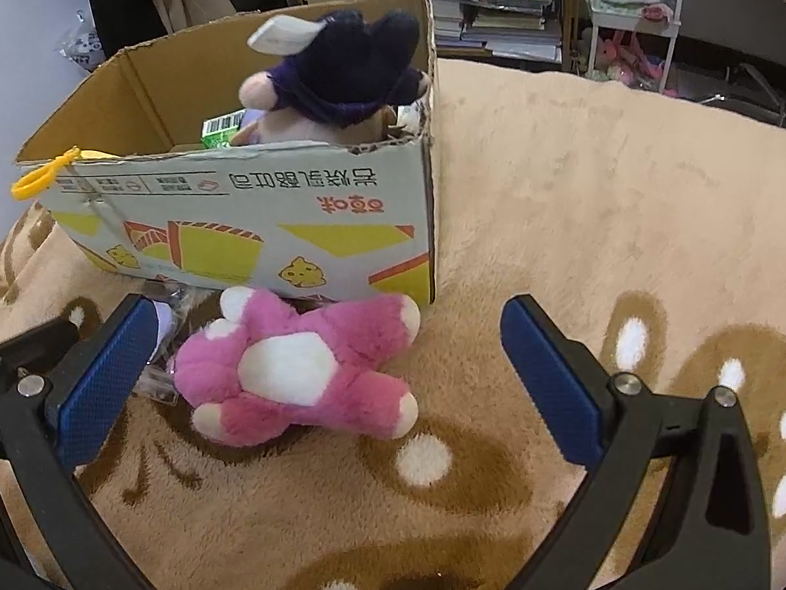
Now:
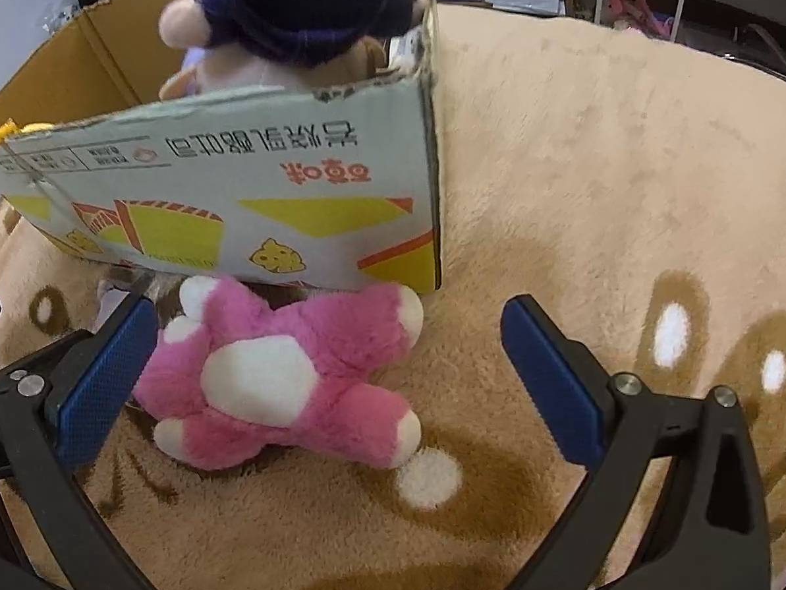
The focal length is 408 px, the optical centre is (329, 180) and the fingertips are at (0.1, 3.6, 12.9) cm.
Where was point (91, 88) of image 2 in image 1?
[129, 119]
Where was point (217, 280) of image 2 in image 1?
[253, 290]
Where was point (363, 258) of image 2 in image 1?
[373, 274]
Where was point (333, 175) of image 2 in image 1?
[356, 207]
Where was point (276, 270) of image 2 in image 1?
[300, 285]
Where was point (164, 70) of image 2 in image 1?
[197, 109]
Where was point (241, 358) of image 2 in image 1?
[275, 349]
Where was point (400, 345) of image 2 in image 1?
[402, 340]
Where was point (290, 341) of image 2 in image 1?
[315, 336]
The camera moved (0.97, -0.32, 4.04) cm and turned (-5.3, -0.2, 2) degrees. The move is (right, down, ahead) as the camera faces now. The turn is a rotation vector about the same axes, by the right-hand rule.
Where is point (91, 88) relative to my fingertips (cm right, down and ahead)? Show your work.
Match in image 1: (129, 119)
Lens distortion: too large to triangulate
Estimated depth ≈ 26.0 cm
Right of the camera ≈ -17.6 cm
Down from the camera ≈ -6.8 cm
Offset = (right, down, depth) - fingertips = (-17.6, -6.8, 26.0) - (0.1, 3.6, 12.9) = (-17.7, -10.4, 13.1) cm
If I closed now, would that point be between the fingertips? no
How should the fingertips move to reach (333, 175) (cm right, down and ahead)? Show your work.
Match in image 1: (356, 207)
Lens distortion: small
Corrected for the turn = (356, 207) rotated by (5.3, 0.2, -2) degrees = (358, 168)
Parallax in x = 358 - 333 = 25 px
Pixels from centre = 358 - 329 = 29 px
Depth = (focal length * move right - pixels from centre * move ahead) / parallax = (408 * 0.97 - 29 * 4.04) / 25 = (395.76 - 117.16) / 25 = 278.6 / 25 = 11.1 cm
Right of the camera = (x - centre x) * depth / focal length = (333 - 329) * 11.1 / 408 = 0.1 cm
Down from the camera = (y - centre y) * depth / focal length = (175 - 180) * 11.1 / 408 = -0.1 cm
Offset = (right, down, depth) - fingertips = (0.1, -0.1, 11.1) - (0.1, 3.6, 12.9) = (0.0, -3.7, -1.8) cm
If I closed now, would that point be between the fingertips? no
